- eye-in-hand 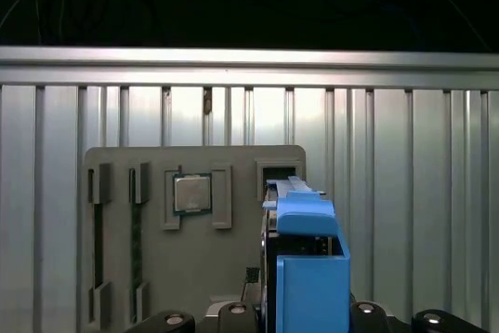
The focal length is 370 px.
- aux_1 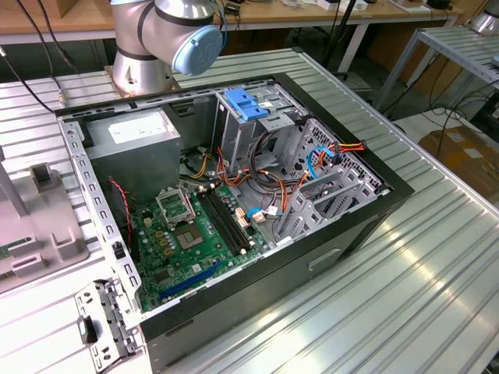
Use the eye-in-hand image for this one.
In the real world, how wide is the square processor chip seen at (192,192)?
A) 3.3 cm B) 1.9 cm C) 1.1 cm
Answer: A
